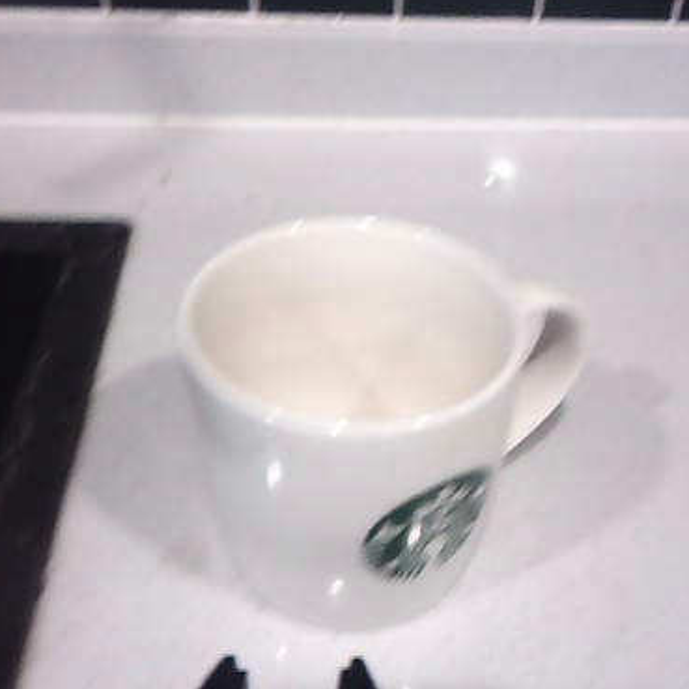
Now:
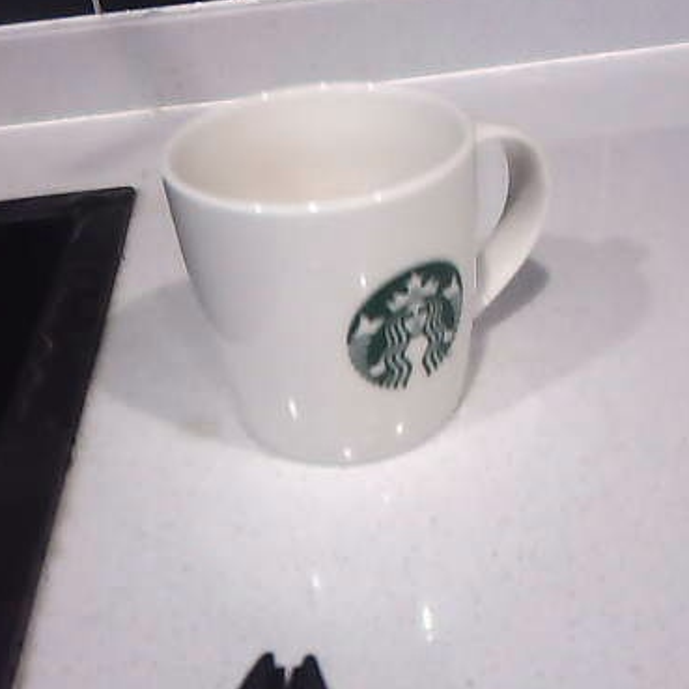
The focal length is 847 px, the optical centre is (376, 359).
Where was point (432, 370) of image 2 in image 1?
[447, 559]
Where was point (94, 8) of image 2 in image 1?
[101, 6]
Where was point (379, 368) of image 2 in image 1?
[395, 562]
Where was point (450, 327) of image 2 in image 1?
[473, 520]
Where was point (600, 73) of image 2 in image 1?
[629, 146]
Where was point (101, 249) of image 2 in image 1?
[91, 304]
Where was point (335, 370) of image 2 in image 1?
[347, 562]
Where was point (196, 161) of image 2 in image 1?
[219, 303]
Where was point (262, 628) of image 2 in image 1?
out of view
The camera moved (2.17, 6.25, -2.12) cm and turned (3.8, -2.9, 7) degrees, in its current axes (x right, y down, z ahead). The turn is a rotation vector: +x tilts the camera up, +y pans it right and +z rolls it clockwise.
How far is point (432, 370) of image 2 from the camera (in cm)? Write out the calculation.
In image 1: (447, 559)
Lens distortion: small
Without the rotation = (447, 559) rotated by (-3.8, 2.9, -7) degrees = (520, 608)
Parallax in y = 608 - 370 = 238 px
Pixels from centre = 608 - 359 = 249 px
Depth = (focal length × move down - pixels from centre × move ahead) / parallax = (847 × 6.25 - 249 × (-2.12)) / 238 = (5293.75 - (-527.88)) / 238 = 5821.63 / 238 = 24.5 cm
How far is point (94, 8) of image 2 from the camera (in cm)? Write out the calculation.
In image 1: (101, 6)
Lens distortion: small
Without the rotation = (101, 6) rotated by (-3.8, 2.9, -7) degrees = (118, 107)
Parallax in y = 107 - 8 = 99 px
Pixels from centre = 107 - 359 = -252 px
Depth = (focal length × move down - pixels from centre × move ahead) / parallax = (847 × 6.25 - (-252) × (-2.12)) / 99 = (5293.75 - 534.24) / 99 = 4759.51 / 99 = 48.1 cm
